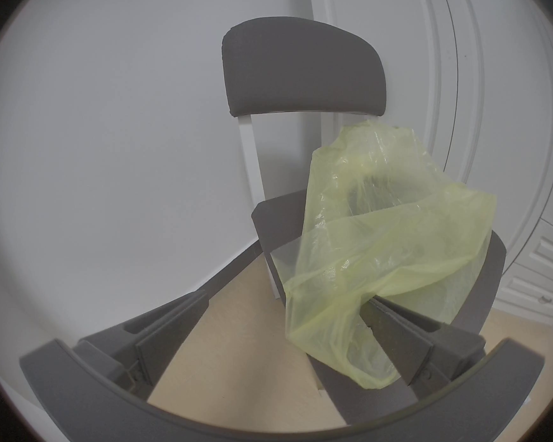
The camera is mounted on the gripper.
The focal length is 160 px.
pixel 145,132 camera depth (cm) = 31.3
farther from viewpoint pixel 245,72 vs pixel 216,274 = pixel 216,274
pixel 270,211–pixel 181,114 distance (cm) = 37.3
